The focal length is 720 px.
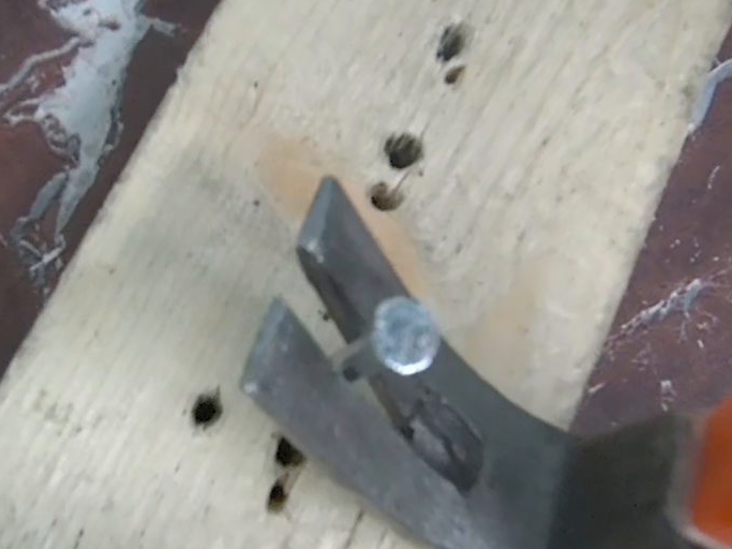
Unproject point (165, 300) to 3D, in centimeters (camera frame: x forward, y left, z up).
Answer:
(10.7, 3.1, -0.4)

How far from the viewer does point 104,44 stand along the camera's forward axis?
0.155 metres

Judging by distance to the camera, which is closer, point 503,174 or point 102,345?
point 102,345

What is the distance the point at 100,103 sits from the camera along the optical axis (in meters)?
0.152

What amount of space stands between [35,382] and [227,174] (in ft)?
0.140

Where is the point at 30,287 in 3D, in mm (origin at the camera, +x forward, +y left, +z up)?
(139, 70, -3)

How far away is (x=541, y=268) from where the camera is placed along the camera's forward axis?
4.90 inches

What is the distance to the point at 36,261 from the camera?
0.140 metres

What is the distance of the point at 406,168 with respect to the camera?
12.8 centimetres

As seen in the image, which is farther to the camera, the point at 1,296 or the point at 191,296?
the point at 1,296

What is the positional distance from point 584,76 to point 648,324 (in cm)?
6.2

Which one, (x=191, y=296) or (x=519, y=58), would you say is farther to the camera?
(x=519, y=58)

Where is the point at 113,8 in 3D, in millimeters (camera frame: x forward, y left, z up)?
(158, 58, 56)

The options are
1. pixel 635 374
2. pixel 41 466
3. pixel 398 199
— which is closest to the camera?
pixel 41 466

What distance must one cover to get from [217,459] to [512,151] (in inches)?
2.68

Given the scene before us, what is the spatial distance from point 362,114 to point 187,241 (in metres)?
0.036

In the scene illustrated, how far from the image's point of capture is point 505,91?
5.14 inches

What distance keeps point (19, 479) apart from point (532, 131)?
9.7 cm

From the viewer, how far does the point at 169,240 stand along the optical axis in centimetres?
10.9

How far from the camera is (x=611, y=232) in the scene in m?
0.129

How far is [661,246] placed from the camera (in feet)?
0.587

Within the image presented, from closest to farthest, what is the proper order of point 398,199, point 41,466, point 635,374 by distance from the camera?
point 41,466 < point 398,199 < point 635,374

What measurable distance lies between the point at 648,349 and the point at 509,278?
6.4 cm
